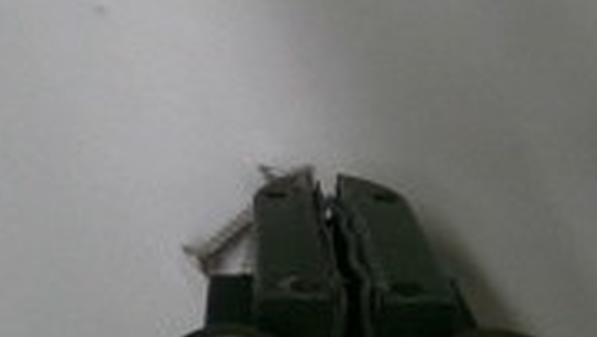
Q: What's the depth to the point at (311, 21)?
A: 0.124 meters from the camera.
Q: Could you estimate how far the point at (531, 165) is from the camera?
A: Maybe 0.117 meters.
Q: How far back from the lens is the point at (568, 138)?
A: Maybe 0.118 meters.
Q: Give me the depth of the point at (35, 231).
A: 0.117 meters.
